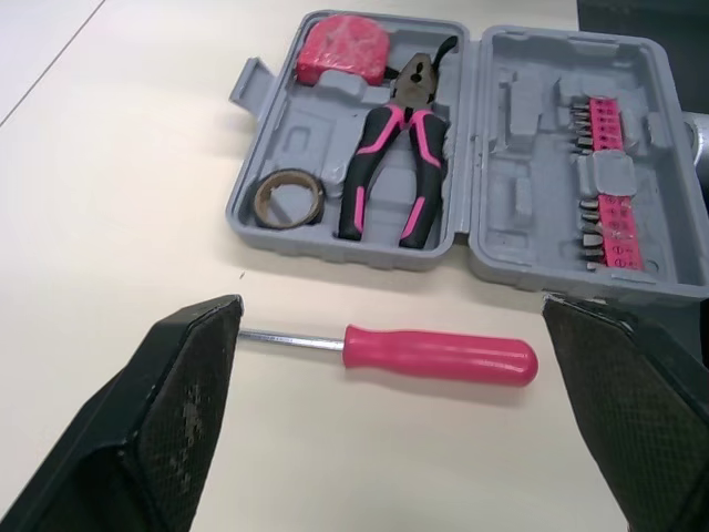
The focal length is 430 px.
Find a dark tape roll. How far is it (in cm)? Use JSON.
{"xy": [289, 176], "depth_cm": 24.6}
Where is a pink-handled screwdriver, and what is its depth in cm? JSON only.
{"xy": [417, 354], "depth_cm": 19.2}
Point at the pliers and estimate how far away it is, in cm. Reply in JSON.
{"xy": [407, 110], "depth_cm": 27.0}
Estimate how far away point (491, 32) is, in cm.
29.1
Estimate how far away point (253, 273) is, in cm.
23.1
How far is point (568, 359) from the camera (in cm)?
9.0
